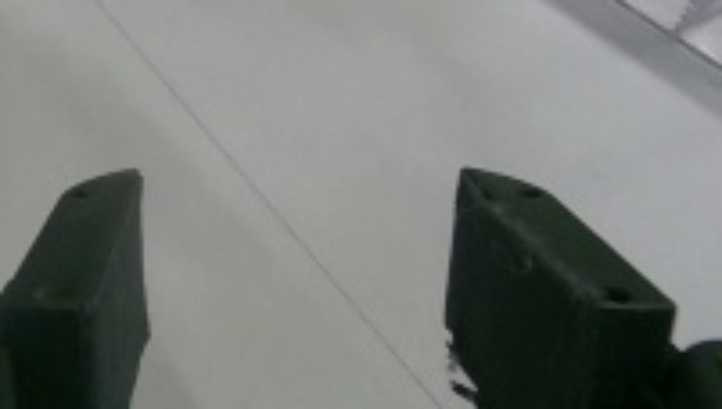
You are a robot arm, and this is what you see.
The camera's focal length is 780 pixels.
Where along the depth axis is the spot at [213, 407], counting from the camera? Reply in plain English.
Answer:
Looks like 16.9 centimeters.
17 centimeters: is the spot at [289, 177] farther than that from the camera? (yes/no)
Answer:
Yes
From this vantage point, how far off is the spot at [242, 8]? Reply in plain English.
Answer:
Looks like 25.8 centimeters.
I need to know: is the spot at [465, 249] over 7.5 centimeters from the camera? (yes/no)
Answer:
Yes
Between the spot at [680, 353] and the spot at [691, 66], which is nearer the lens? Reply in plain English.
Answer:
The spot at [680, 353] is closer to the camera.
How far into the scene is the spot at [662, 249], counting from the camera? Reply in plain English.
Answer:
22.4 centimeters, roughly.
